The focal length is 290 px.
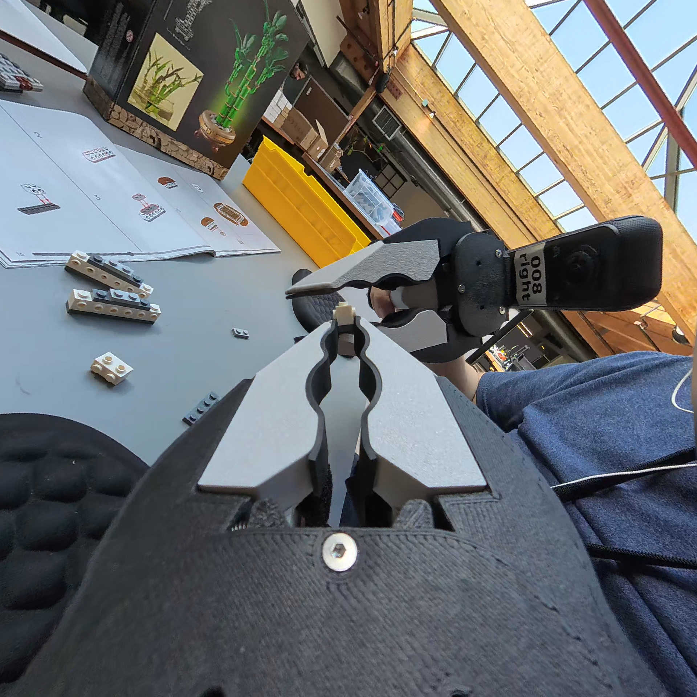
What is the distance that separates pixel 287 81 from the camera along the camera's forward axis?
14.088 feet

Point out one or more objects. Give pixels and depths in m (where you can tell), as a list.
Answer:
- small sub-assembly [345, 315]: 0.143 m
- small grey plate [240, 332]: 0.282 m
- counter [211, 301]: 0.287 m
- cream bracket brick [111, 367]: 0.165 m
- open instruction booklet [113, 196]: 0.275 m
- dark grey four-stud plate [202, 407]

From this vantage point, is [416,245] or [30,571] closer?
[30,571]

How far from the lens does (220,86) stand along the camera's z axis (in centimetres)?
41.8

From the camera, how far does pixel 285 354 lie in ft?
0.350

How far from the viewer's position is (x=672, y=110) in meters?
3.314

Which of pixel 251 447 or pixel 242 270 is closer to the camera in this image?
pixel 251 447

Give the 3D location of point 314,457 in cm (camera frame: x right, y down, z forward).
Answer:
(-0.8, 2.6, 7.1)

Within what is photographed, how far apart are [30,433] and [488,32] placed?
16.939 ft

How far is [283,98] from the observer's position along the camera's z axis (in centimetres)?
299.7

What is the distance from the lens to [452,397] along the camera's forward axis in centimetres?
8.7

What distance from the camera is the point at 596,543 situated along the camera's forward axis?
0.185 m

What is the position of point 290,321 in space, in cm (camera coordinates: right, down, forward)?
(-7.6, -3.6, 38.4)

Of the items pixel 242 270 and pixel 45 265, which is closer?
pixel 45 265

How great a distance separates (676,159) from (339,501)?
7.719 m

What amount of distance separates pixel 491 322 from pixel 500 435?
0.510 ft

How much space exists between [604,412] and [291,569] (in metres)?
0.327

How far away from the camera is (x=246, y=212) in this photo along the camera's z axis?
0.531 metres
